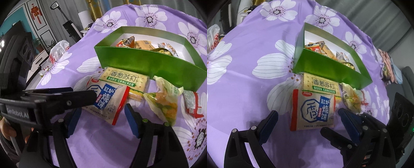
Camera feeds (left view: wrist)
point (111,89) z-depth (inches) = 6
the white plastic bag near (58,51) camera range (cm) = 62
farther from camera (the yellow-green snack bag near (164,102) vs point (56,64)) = point (56,64)
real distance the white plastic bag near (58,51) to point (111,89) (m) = 0.72
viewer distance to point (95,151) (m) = 0.09
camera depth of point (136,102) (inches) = 5
